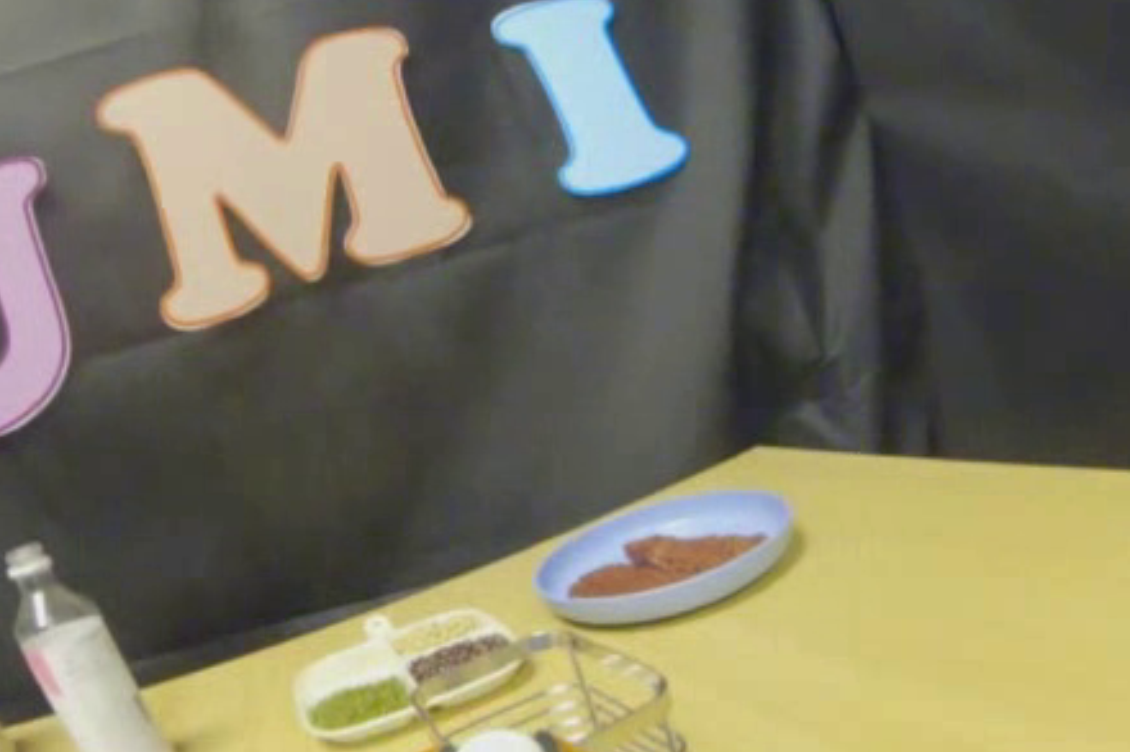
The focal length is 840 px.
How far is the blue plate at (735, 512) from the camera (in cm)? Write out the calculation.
True span ≈ 21.1 cm
Edge pixels: (544, 599), (792, 516)
Apparent span = √((792 − 544)² + (599 − 516)²) = 262 px
Depth = focal length × true span ÷ apparent span = 840 × 21.1 ÷ 262 = 67.6 cm
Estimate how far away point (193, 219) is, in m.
0.848
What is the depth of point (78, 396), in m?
0.830
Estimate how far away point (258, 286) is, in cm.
87.4
